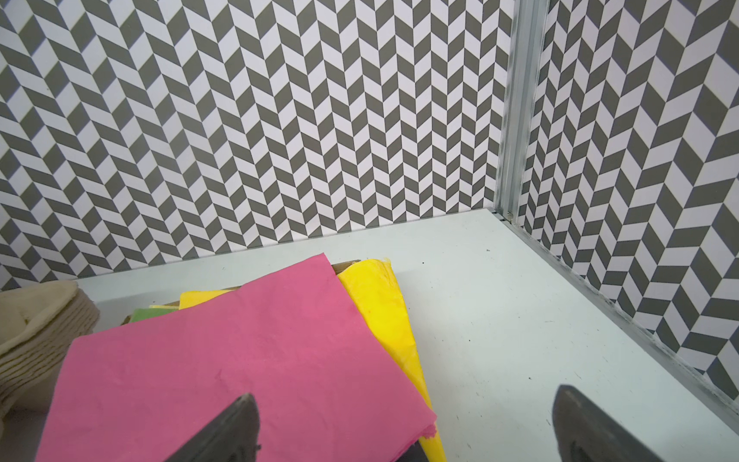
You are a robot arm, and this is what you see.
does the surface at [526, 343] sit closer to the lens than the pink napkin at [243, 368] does no
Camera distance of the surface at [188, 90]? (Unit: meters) roughly 0.40m
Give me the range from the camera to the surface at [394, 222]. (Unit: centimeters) roughly 53cm
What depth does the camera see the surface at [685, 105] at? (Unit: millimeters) roughly 260mm
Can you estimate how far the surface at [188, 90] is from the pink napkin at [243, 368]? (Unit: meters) roughly 0.36m
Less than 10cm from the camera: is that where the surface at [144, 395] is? no
